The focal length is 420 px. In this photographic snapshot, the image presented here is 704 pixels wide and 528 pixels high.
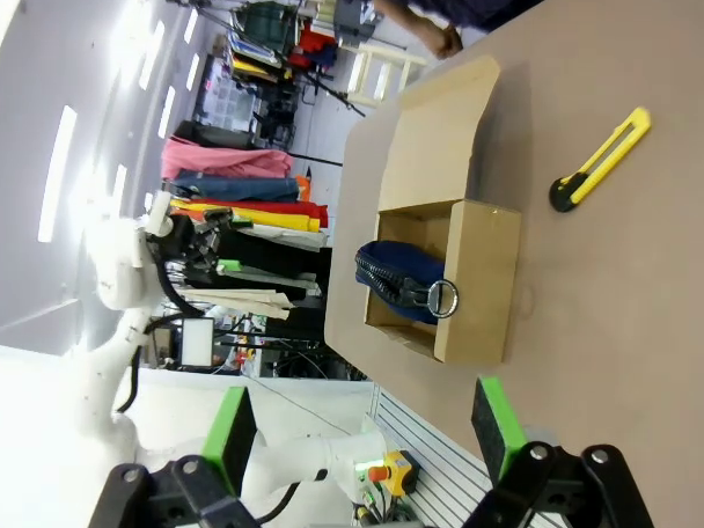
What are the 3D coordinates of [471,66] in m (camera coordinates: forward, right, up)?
(0.487, 0.154, 0.256)

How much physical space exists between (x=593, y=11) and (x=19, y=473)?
1954 mm

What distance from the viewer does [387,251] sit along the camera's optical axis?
0.56m

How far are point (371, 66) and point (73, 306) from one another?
364.4cm

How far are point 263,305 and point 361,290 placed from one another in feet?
4.21

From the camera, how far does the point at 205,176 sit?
6.746 ft

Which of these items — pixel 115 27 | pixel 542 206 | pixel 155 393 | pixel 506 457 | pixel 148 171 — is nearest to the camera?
pixel 506 457

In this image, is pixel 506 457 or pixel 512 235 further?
pixel 512 235

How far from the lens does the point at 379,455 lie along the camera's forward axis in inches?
37.66

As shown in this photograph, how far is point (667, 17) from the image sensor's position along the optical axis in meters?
0.26

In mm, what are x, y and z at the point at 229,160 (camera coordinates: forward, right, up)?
(2109, -645, 548)

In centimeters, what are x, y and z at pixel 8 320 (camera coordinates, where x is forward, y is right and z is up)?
(219.3, -238.1, -37.6)

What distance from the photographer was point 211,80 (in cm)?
616.0

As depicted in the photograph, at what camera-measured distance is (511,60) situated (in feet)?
1.63

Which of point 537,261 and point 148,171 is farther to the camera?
point 148,171

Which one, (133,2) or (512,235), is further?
(133,2)

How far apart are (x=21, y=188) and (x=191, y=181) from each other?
1.49 meters

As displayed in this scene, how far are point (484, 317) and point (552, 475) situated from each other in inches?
14.59

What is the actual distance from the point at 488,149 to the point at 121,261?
0.64 metres

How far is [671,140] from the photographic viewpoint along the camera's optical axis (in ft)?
0.90

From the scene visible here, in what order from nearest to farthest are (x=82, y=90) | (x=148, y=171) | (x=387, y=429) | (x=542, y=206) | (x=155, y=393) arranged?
1. (x=542, y=206)
2. (x=387, y=429)
3. (x=155, y=393)
4. (x=82, y=90)
5. (x=148, y=171)

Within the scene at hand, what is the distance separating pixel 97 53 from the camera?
3.07 metres

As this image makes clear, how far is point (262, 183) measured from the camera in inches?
80.82
